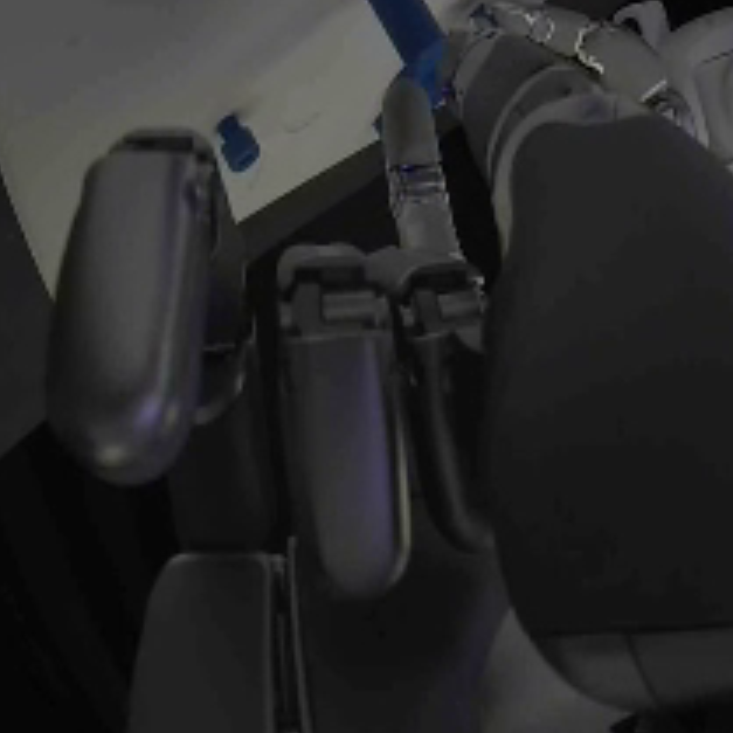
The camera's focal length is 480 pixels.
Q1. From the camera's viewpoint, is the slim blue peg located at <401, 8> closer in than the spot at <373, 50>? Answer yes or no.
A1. yes

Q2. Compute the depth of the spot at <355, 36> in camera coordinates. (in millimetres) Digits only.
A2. 182

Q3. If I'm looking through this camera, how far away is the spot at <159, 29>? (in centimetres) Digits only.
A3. 11.2

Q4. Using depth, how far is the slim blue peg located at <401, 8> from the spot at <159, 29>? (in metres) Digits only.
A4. 0.075

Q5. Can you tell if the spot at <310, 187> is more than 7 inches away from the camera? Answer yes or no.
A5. yes

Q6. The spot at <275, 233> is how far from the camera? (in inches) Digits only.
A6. 16.1

